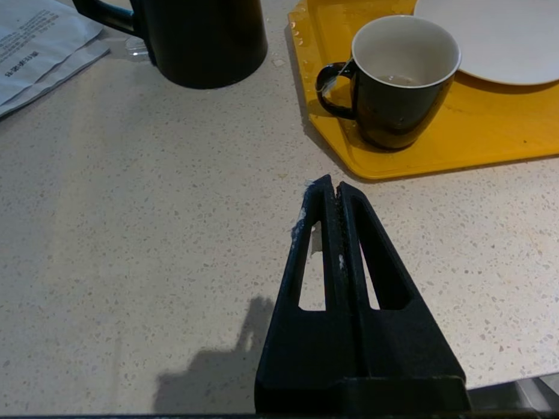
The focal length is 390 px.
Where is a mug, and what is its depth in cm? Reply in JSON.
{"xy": [401, 68], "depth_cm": 38.1}
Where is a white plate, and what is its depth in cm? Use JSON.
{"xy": [521, 30], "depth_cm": 47.0}
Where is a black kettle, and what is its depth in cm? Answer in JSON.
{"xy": [198, 23], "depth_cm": 37.8}
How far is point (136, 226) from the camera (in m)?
0.355
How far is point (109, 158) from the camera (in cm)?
39.2
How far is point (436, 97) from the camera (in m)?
0.322
